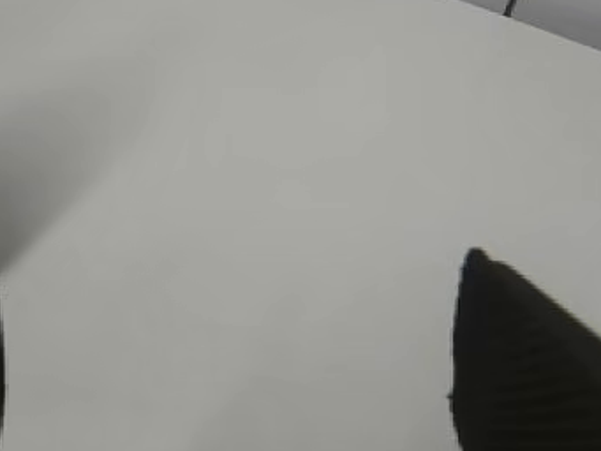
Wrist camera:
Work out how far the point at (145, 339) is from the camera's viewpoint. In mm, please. Roughly 307 mm
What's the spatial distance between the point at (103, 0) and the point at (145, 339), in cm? Roughly 22 cm
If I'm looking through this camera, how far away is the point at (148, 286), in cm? Roughly 32 cm
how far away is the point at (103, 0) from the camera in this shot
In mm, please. Roughly 454 mm
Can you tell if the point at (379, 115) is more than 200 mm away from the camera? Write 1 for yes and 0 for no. 1
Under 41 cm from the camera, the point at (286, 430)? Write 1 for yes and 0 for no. 1
